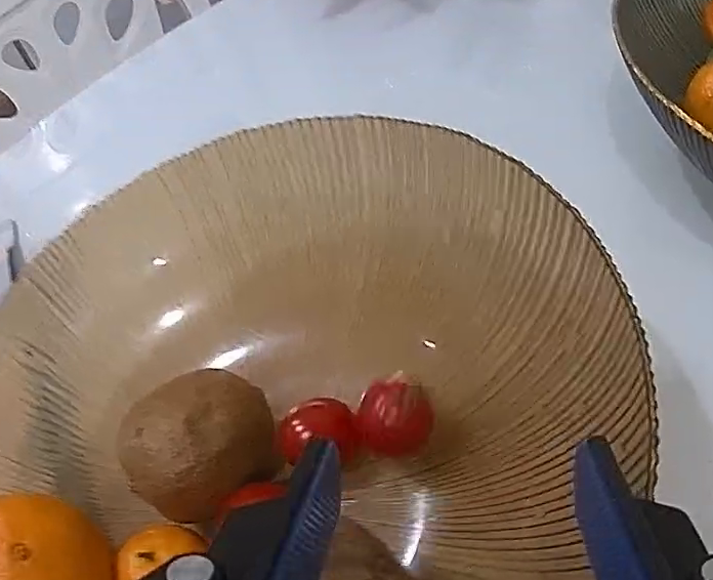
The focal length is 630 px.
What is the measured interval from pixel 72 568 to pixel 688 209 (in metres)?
0.287

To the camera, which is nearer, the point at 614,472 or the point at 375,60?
the point at 614,472

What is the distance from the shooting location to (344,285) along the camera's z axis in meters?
0.262

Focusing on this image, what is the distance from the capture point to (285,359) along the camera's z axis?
265 millimetres

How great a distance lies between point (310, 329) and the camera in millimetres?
266

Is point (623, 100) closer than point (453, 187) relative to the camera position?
No

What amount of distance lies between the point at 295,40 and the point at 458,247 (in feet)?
1.105

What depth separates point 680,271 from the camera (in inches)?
9.41

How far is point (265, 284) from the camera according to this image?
275mm

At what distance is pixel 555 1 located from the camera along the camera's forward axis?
410 millimetres

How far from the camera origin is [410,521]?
0.678 ft

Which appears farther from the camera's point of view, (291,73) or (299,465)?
(291,73)

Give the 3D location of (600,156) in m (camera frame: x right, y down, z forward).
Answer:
(0.121, -0.068, 0.296)

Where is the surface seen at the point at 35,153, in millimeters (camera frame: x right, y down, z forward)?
(-307, -127, 534)

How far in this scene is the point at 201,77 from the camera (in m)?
0.504

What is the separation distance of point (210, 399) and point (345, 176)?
103 millimetres

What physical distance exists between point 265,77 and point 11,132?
382 mm

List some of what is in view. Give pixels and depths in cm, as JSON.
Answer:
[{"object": "fruit-filled amber bowl", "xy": [504, 236], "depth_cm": 20.7}]
